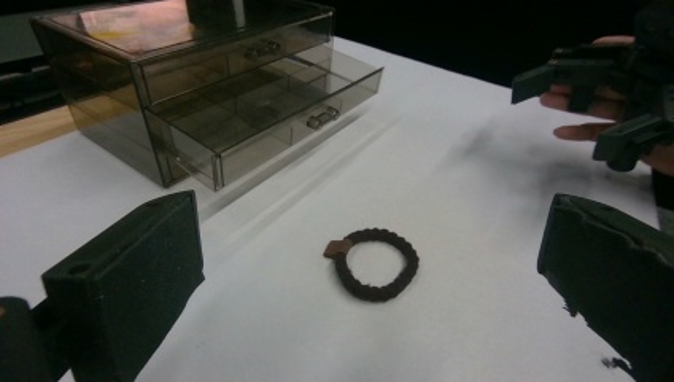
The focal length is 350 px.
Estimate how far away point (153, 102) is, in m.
0.244
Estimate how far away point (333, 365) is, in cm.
19.3
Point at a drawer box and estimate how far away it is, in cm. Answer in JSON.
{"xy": [204, 83], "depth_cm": 27.3}
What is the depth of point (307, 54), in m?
0.366
